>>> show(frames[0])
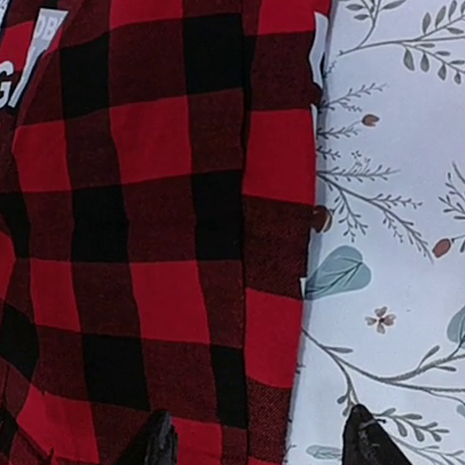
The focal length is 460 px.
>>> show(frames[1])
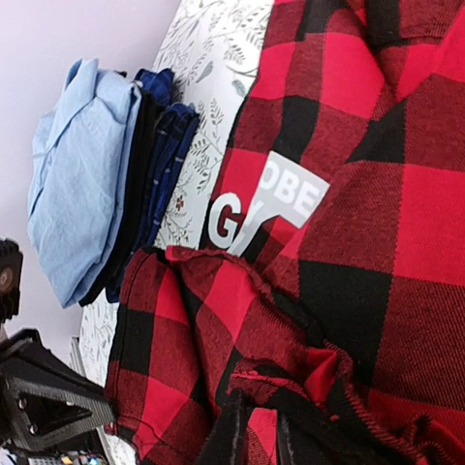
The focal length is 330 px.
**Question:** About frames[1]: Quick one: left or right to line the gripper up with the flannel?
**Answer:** right

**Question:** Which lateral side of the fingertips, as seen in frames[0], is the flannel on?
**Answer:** left

